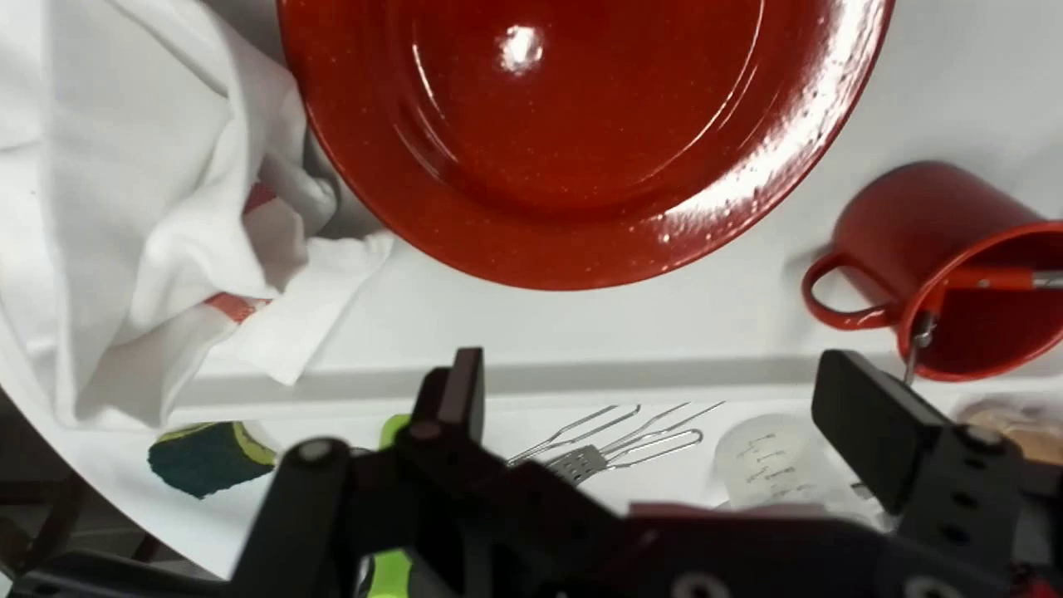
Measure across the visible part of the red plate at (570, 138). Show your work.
Actual size: about 23.5 cm
Edge pixels: (322, 144), (828, 144)
Apparent size = 828 - 322 = 506 px
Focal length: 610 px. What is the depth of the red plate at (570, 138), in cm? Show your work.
Distance from the camera = focal length * actual size / apparent size = 610 * 23.5 / 506 = 28.3 cm
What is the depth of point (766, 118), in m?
0.289
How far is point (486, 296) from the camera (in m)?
0.357
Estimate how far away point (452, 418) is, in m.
0.122
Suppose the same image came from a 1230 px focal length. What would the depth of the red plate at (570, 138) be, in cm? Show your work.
Distance from the camera = focal length * actual size / apparent size = 1230 * 23.5 / 506 = 57.1 cm
